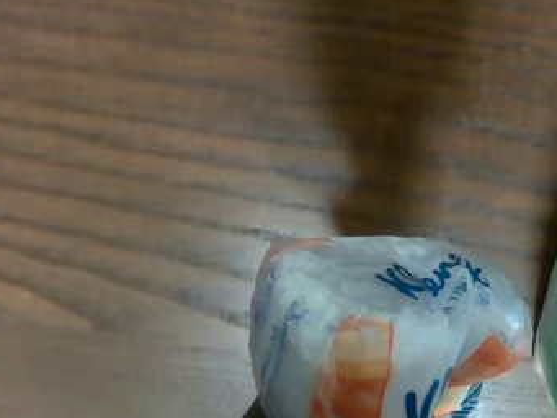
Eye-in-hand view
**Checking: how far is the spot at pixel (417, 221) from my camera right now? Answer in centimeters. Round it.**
15

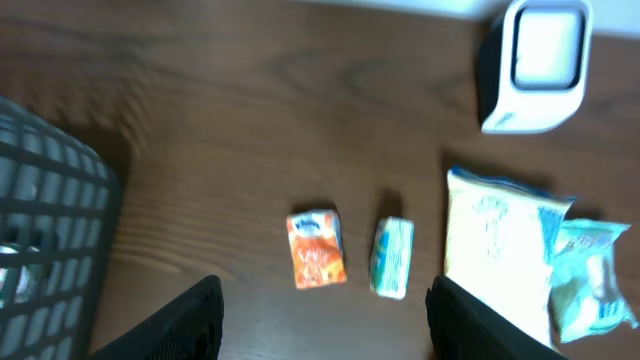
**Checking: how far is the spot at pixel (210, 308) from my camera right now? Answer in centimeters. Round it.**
9

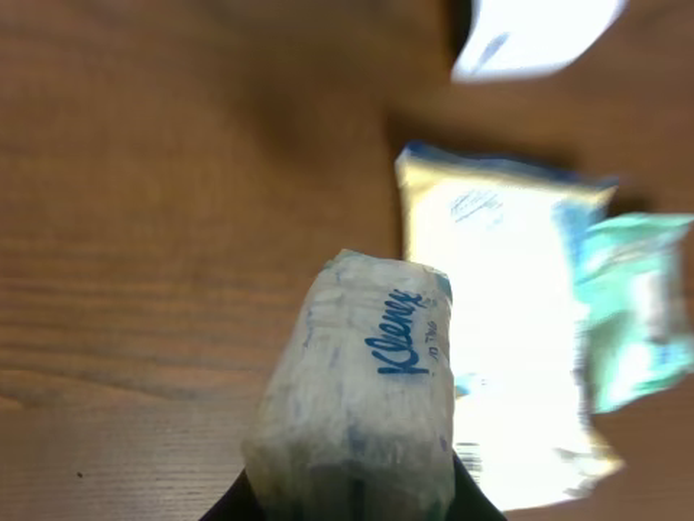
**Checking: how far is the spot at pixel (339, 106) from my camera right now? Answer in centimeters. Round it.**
29

